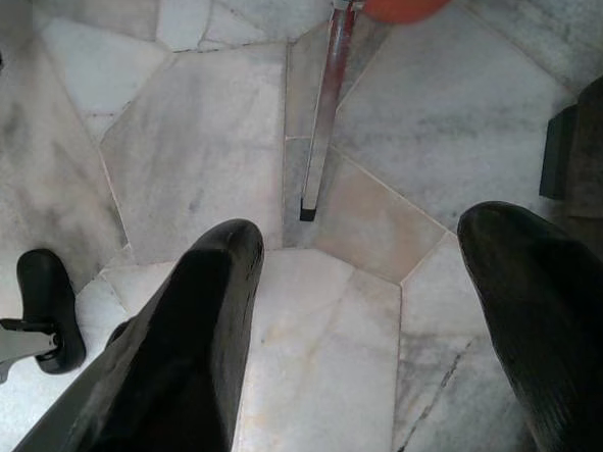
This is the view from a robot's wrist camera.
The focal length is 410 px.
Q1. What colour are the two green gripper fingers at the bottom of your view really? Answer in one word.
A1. Black

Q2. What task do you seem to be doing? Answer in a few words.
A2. Possibly picking up a screwdriver-like tool

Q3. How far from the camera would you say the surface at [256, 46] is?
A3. ~61.5 centimetres

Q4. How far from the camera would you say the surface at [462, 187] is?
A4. ~64.2 centimetres

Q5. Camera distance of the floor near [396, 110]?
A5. ~63.0 centimetres

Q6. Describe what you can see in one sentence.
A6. Two dark gripper fingers are held open over a floor of irregular marble pieces, with a shiny metal shaft ending in a flat tip between them, part of something orange at the top edge and a black wheel-like object on the left.

